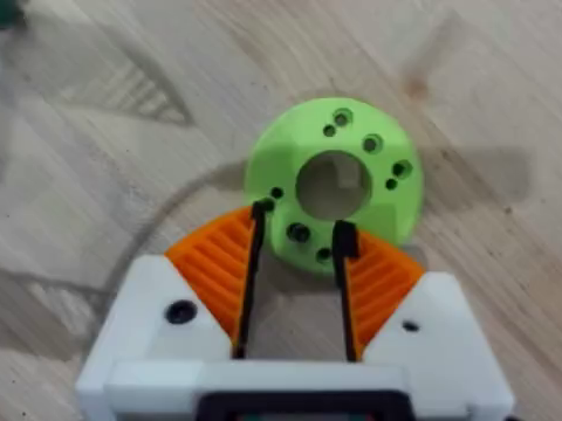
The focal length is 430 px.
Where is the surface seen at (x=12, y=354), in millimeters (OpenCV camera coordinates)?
(-152, 82, 246)

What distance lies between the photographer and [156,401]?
10.8cm

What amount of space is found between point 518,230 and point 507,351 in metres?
0.067

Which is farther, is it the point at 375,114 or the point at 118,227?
the point at 118,227

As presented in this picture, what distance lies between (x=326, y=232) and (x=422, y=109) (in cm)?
8.1

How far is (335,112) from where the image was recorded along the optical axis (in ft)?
0.674

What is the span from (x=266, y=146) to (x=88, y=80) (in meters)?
0.103

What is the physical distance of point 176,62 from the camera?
224 mm

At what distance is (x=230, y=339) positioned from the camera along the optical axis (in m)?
0.129

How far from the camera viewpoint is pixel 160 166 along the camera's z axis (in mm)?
230

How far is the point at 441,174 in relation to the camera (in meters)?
0.224

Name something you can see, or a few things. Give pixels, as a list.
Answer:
- ring disc (335,185)

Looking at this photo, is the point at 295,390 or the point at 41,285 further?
the point at 41,285

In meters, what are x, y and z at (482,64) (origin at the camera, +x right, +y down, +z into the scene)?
(0.104, -0.075, 0.217)

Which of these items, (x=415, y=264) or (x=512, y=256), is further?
(x=512, y=256)

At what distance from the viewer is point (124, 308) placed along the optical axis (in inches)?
5.51

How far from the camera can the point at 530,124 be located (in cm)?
21.9

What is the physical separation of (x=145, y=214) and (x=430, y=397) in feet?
0.565
